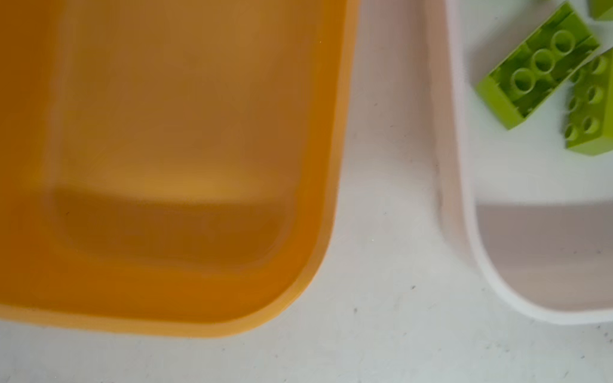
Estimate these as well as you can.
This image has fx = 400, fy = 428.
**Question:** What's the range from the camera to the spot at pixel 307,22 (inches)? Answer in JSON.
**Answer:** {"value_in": 9.3}

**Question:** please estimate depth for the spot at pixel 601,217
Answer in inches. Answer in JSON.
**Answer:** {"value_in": 8.9}

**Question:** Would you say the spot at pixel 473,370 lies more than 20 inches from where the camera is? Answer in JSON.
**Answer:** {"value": false}

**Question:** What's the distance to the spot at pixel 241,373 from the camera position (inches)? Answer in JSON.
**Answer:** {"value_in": 8.8}

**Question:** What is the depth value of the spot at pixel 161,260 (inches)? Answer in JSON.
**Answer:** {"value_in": 8.9}

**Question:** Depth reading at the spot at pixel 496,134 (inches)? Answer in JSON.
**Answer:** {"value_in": 9.0}

